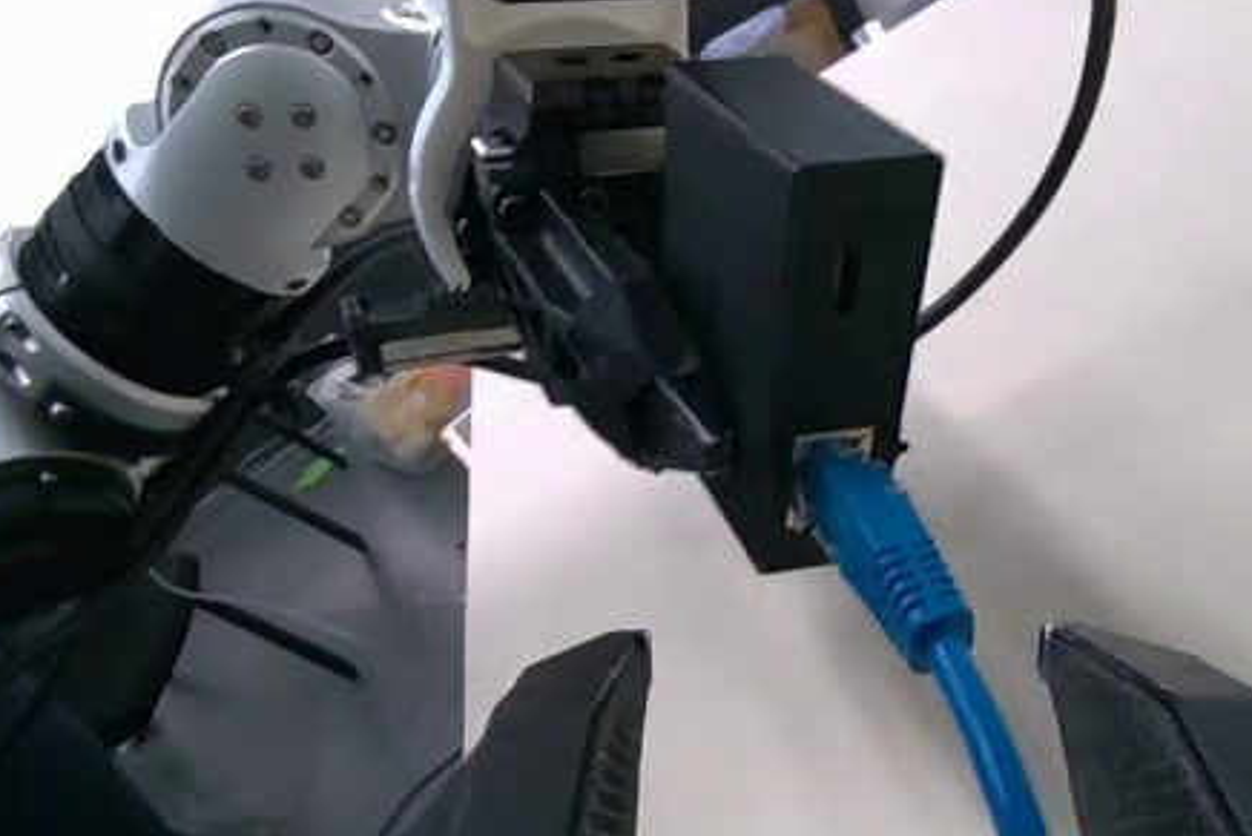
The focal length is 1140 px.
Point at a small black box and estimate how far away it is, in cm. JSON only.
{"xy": [799, 202], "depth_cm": 13.2}
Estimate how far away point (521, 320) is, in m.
0.199
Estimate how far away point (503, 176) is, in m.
0.199
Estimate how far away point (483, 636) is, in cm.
37.4
